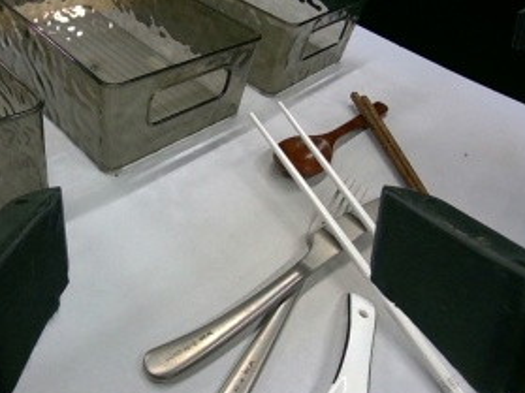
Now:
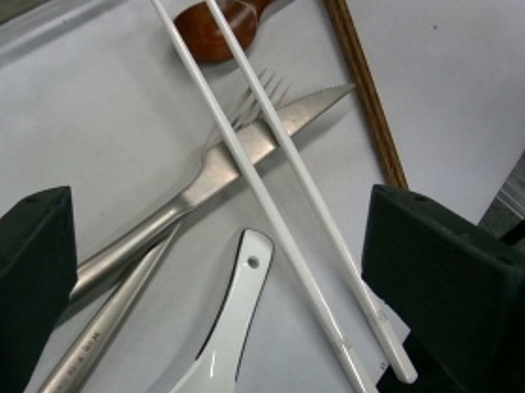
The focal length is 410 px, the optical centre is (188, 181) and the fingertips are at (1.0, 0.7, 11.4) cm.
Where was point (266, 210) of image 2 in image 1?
[364, 278]
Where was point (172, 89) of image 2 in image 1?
[276, 195]
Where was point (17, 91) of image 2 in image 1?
[170, 193]
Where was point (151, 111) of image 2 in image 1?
[264, 210]
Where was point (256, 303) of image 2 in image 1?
[372, 344]
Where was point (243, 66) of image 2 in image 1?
[331, 174]
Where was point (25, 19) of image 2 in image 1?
[170, 148]
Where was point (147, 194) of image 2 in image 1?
[271, 265]
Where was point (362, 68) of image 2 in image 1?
[415, 181]
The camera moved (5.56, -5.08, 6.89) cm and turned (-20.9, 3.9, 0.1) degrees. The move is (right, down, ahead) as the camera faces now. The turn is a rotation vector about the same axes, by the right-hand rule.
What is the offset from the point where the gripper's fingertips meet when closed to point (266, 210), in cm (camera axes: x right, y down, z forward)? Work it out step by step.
Same point in image 1: (364, 278)
Lens distortion: small
With the camera's turn undone = (364, 278) rotated by (20.9, -3.9, -0.1) degrees = (329, 126)
Parallax in y = 126 - 210 = -84 px
Pixels from centre = 126 - 181 = -55 px
Depth = (focal length * move down - pixels from centre * move ahead) / parallax = (410 * (-5.08) - (-55) * 6.89) / (-84) = (-2082.8 - (-378.95)) / (-84) = -1703.85 / (-84) = 20.3 cm
Right of the camera = (x - centre x) * depth / focal length = (266 - 188) * 20.3 / 410 = 3.9 cm
Down from the camera = (y - centre y) * depth / focal length = (210 - 181) * 20.3 / 410 = 1.4 cm
From the fingertips = (right, down, depth) - fingertips = (3.9, 1.4, 20.3) - (1.0, 0.7, 11.4) = (2.9, 0.7, 8.9) cm
Between the fingers? no
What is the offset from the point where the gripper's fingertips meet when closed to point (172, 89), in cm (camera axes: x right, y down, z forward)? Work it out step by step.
Same point in image 1: (276, 195)
Lens distortion: small
With the camera's turn undone = (276, 195) rotated by (20.9, -3.9, -0.1) degrees = (251, 41)
Parallax in x = 251 - 172 = 79 px
Pixels from centre = 251 - 188 = 63 px
Depth = (focal length * move right - pixels from centre * move ahead) / parallax = (410 * 5.56 - 63 * 6.89) / 79 = (2279.6 - 434.07) / 79 = 1845.53 / 79 = 23.4 cm
Right of the camera = (x - centre x) * depth / focal length = (172 - 188) * 23.4 / 410 = -0.9 cm
Down from the camera = (y - centre y) * depth / focal length = (89 - 181) * 23.4 / 410 = -5.3 cm
From the fingertips = (right, down, depth) - fingertips = (-0.9, -5.3, 23.4) - (1.0, 0.7, 11.4) = (-1.9, -6.0, 12.0) cm
Between the fingers? no
